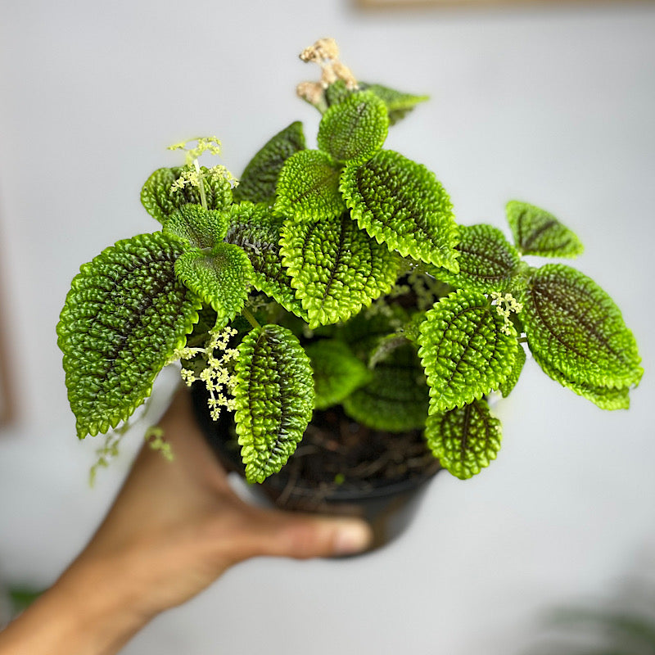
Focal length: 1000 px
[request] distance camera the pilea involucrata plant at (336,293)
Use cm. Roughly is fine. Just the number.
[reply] 38
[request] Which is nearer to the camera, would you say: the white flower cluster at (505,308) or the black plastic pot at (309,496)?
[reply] white flower cluster
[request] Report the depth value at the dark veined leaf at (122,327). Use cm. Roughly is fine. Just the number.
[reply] 38
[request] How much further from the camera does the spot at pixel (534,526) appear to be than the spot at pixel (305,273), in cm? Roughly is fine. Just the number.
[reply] 32
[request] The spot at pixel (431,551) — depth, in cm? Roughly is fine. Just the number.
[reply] 71
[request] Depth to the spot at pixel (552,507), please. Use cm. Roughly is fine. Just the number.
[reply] 70
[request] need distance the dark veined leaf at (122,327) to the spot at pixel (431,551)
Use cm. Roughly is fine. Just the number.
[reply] 40
